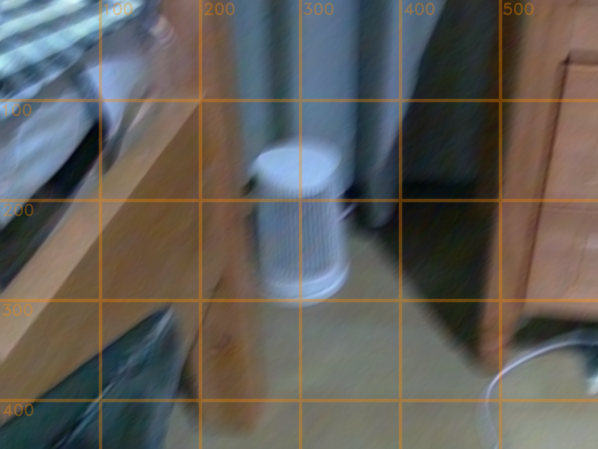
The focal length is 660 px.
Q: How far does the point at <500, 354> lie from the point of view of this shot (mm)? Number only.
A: 769
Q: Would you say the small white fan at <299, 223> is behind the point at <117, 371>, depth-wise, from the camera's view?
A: Yes
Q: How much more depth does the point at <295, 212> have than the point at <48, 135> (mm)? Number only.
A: 488
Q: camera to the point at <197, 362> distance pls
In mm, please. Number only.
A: 677
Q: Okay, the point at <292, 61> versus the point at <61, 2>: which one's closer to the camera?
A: point at <61, 2>
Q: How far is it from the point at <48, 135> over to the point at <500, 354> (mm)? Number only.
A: 592
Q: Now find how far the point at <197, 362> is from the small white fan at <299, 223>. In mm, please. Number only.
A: 248
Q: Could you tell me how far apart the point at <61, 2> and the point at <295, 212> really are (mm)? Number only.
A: 495
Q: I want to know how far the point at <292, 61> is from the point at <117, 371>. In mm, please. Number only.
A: 848
